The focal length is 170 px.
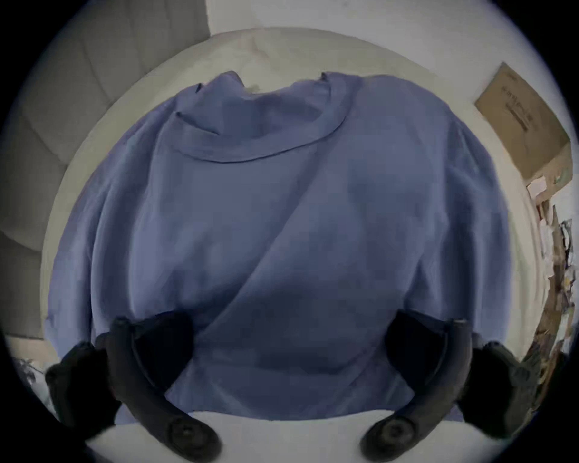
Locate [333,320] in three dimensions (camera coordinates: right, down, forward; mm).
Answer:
(20, 41, 72)

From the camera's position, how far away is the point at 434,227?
0.277 feet

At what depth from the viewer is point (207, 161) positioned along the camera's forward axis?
99mm

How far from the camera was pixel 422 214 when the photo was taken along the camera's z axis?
0.087 metres

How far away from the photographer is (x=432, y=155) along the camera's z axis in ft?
0.327

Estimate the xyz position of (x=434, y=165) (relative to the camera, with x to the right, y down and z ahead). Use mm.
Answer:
(114, -53, 97)

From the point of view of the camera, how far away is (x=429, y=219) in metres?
0.086

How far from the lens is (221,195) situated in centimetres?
9.1

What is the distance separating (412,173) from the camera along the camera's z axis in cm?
9.5

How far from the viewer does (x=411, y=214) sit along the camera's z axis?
8.7 centimetres

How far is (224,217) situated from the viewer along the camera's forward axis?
0.088 meters
